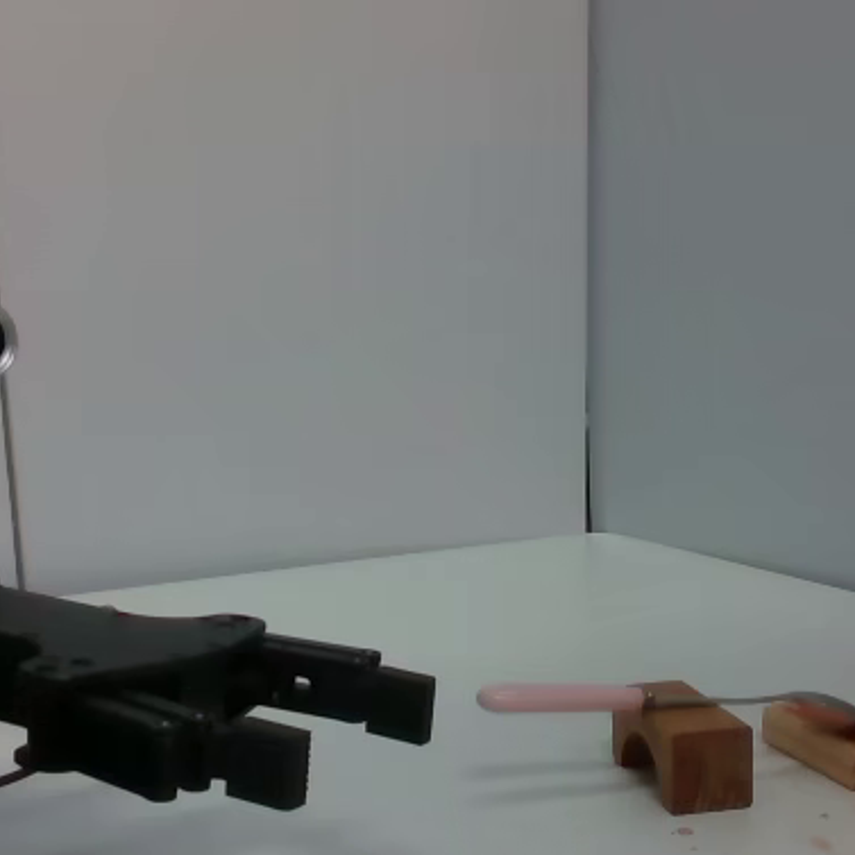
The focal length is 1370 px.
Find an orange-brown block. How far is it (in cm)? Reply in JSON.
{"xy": [699, 749], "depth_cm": 46.2}
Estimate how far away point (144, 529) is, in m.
0.871
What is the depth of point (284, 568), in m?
0.912
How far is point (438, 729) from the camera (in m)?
0.567
